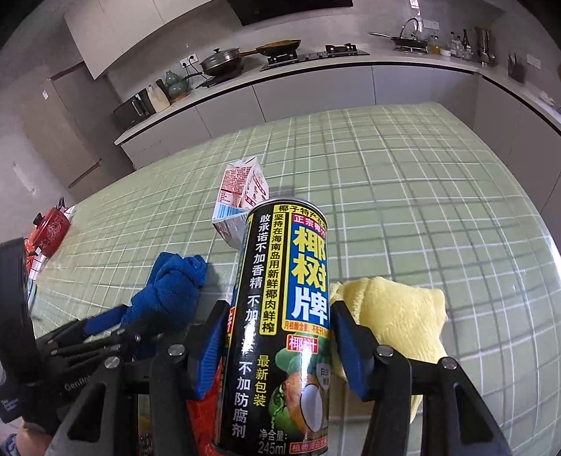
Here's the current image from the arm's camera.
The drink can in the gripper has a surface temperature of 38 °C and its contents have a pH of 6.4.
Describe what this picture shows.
A black robot gripper holds a dark drink can with Chinese writing over a green checked table, with cloths and a small carton on it and a kitchen counter behind.
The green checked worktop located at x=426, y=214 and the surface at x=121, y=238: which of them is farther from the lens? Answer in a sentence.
Of the green checked worktop located at x=426, y=214 and the surface at x=121, y=238, the one farther from the camera is the surface at x=121, y=238.
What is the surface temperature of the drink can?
38 °C
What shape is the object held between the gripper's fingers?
A cylinder
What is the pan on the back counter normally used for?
Cooking food
